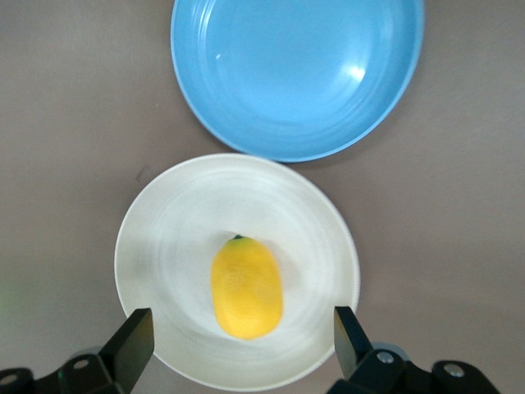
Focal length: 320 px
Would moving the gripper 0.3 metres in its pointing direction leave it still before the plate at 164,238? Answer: no
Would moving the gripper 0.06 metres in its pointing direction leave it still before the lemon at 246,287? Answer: yes
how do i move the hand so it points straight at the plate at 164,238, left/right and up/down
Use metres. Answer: left: 0.086 metres / up: 0.003 metres
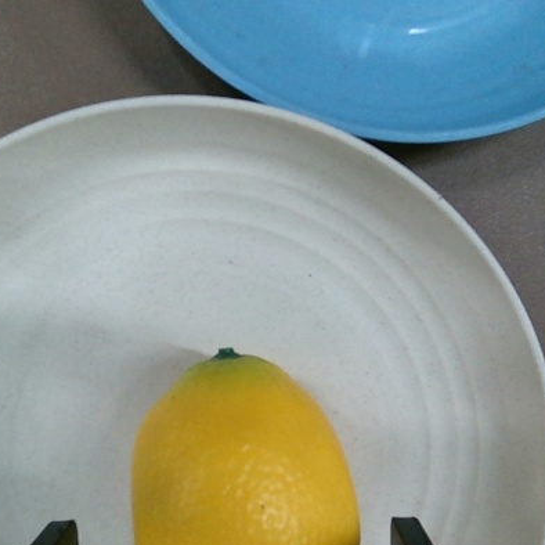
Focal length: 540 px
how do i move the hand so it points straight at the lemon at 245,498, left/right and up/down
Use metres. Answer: right: 0.004 metres / up: 0.024 metres
